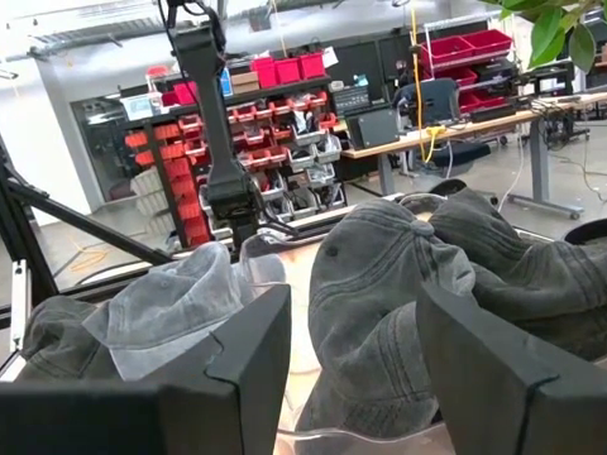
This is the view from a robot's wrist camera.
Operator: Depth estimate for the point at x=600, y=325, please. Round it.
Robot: 22 cm
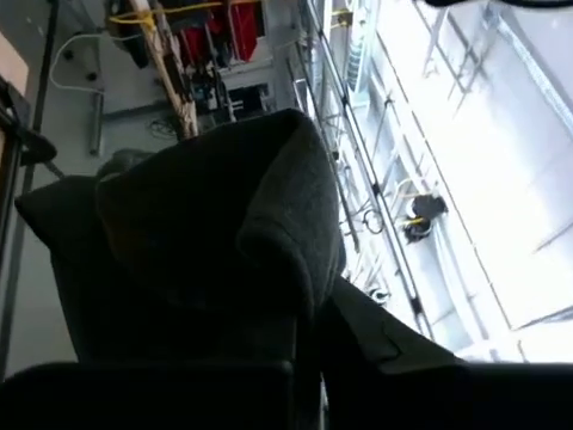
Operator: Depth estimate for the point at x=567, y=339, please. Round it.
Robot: 287 cm
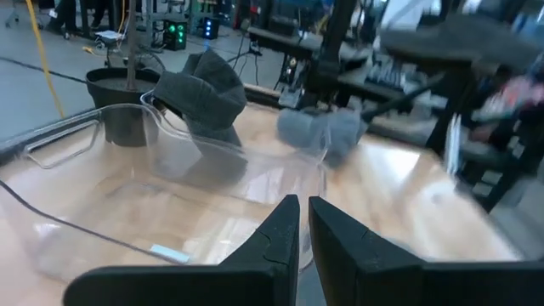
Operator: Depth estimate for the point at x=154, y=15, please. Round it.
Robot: 384 cm
